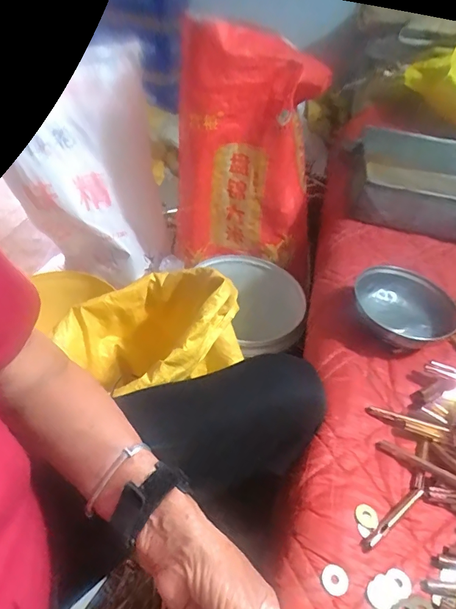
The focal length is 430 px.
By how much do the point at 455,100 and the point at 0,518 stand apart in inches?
65.43

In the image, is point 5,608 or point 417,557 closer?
point 5,608

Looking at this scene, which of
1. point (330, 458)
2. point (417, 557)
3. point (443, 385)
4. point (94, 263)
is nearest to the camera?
point (417, 557)

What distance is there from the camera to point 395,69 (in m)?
1.81

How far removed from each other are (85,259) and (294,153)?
60.6 centimetres

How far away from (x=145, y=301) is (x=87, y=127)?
496 mm

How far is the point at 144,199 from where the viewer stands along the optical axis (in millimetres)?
1138

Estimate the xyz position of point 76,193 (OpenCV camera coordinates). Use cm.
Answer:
(-35.7, -26.2, 100.8)

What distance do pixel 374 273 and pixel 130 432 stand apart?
441mm

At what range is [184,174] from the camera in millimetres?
965

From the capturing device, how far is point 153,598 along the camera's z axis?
694 millimetres

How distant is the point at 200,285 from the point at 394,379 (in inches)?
12.54

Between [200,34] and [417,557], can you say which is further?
[200,34]

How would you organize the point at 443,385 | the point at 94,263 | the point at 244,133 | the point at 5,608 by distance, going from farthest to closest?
the point at 94,263 > the point at 244,133 > the point at 443,385 > the point at 5,608

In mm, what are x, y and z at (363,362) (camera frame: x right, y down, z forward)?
(179, 77, 568)

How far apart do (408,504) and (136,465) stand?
280mm

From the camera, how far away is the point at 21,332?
1.073 feet

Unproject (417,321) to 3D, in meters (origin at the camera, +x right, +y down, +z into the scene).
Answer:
(0.283, 0.025, 0.642)

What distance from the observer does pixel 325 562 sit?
1.271ft

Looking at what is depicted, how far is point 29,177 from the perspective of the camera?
95.0 cm

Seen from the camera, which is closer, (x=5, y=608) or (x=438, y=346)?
(x=5, y=608)

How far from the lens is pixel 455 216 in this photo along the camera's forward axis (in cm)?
82.0

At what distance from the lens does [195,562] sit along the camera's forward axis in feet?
0.99
